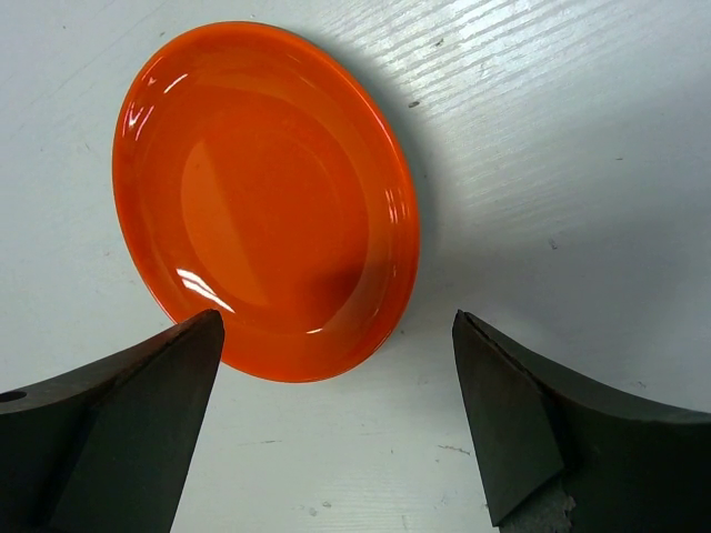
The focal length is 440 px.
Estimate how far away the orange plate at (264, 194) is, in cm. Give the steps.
True size ≈ 14.7 cm
Edges: (182, 35), (348, 367)
Size in pixels = √((348 − 182)² + (367 − 35)²) = 371 px
Depth = focal length × true size / size in pixels = 440 × 14.7 / 371 = 17.4 cm
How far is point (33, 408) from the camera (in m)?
0.066
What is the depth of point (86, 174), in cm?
24.0
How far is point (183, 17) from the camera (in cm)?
18.3
